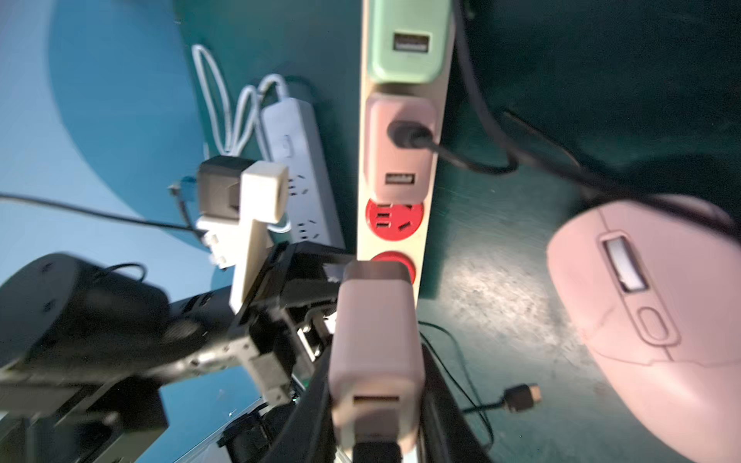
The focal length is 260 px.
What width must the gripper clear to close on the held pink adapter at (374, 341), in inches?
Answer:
Just about 1.0 inches.
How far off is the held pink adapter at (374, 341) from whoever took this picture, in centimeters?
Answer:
Roughly 7.3 centimeters from the viewpoint.
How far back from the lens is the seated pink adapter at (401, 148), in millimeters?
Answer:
The seated pink adapter at (401, 148) sits about 119 millimeters away.
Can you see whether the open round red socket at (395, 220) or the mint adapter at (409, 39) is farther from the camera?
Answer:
The open round red socket.
